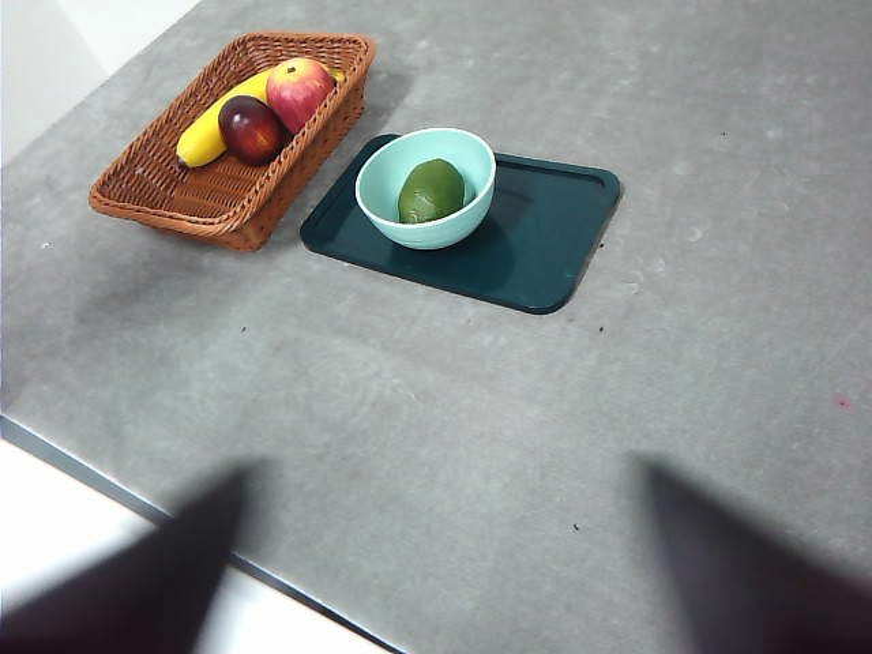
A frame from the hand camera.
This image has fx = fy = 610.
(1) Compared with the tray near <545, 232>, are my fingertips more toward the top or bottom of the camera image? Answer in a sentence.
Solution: The fingertips are closer to the bottom edge than the tray near <545, 232>.
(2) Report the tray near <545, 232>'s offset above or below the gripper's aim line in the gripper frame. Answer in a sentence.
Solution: The gripper's vertical error to the tray near <545, 232>, expressed in its own frame, is 4.4 cm down.
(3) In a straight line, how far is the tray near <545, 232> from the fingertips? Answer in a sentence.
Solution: The separation between the fingertips and the tray near <545, 232> measures 42.4 cm.
